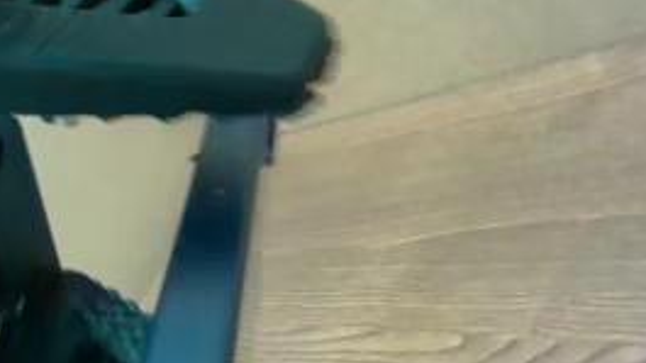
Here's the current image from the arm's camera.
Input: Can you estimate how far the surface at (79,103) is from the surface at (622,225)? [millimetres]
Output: Best guess: 481 mm.
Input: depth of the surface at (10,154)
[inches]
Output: I'd say 6.2 in.
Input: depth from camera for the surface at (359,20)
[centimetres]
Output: It's roughly 72.7 cm from the lens.
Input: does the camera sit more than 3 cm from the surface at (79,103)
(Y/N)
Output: Y
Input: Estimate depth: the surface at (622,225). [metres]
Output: It's about 0.516 m away.
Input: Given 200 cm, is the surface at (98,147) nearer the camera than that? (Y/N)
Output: Y
